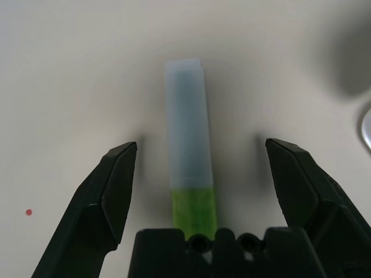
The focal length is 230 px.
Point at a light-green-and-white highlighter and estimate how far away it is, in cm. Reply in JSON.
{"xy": [188, 167], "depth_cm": 13.5}
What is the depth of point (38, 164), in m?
0.150
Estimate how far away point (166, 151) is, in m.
0.143
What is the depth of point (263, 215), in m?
0.134
